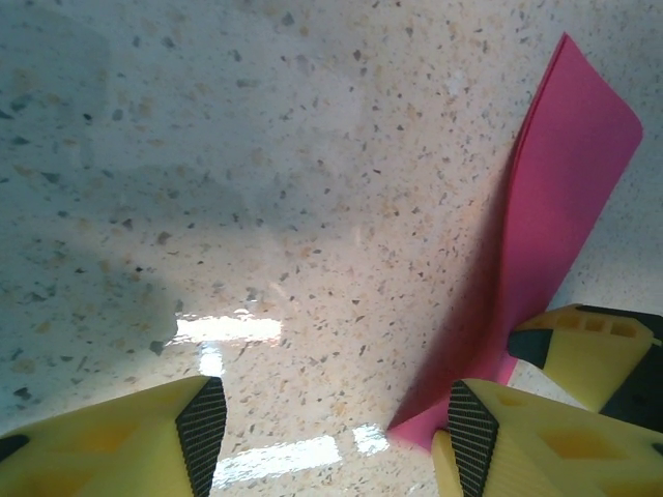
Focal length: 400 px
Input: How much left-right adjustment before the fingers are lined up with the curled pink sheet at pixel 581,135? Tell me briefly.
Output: Should be 11.5 centimeters to the right.
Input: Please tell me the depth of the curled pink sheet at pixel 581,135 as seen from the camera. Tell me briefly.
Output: Somewhere near 18.9 centimeters.
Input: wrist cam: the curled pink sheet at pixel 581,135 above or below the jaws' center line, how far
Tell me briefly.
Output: Go 3.4 centimeters up.
